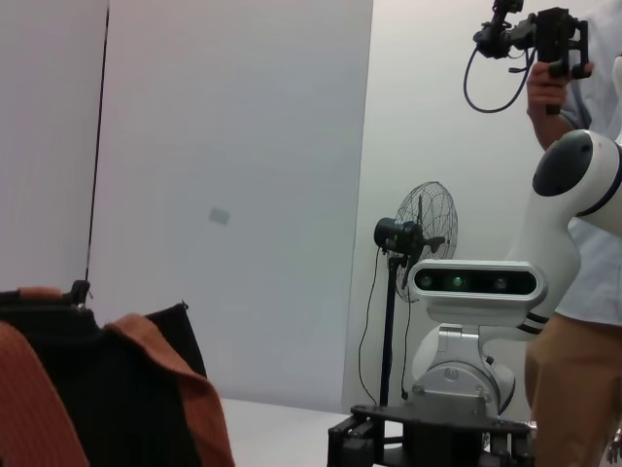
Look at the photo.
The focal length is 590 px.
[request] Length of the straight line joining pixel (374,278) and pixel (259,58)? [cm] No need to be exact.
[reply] 194 centimetres
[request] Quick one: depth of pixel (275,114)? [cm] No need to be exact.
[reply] It's about 86 centimetres away.
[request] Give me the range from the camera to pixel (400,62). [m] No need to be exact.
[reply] Around 2.64 metres.
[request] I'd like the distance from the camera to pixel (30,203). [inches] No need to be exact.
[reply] It's about 30 inches away.
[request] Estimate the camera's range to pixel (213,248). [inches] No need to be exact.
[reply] Roughly 34 inches from the viewpoint.
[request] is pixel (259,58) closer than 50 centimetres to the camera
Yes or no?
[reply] no
